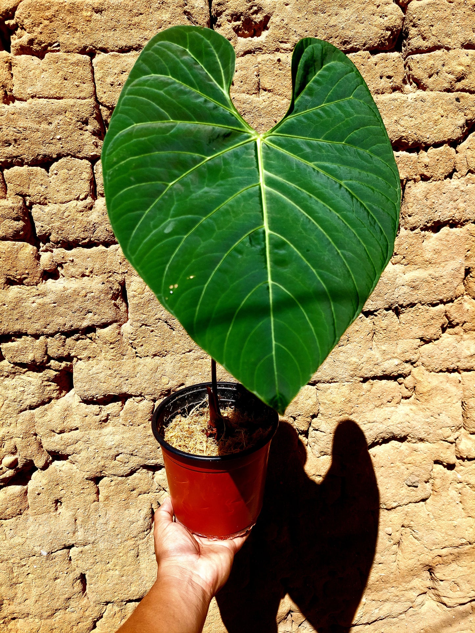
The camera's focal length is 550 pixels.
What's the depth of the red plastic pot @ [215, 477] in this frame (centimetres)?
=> 62.5 centimetres
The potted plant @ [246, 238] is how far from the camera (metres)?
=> 0.469 metres
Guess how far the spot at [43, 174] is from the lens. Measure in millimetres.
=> 703 millimetres
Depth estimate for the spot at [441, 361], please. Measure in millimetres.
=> 844 millimetres
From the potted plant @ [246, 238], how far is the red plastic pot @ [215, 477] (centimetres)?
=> 29.6 centimetres
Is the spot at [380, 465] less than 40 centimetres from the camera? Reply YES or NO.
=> NO
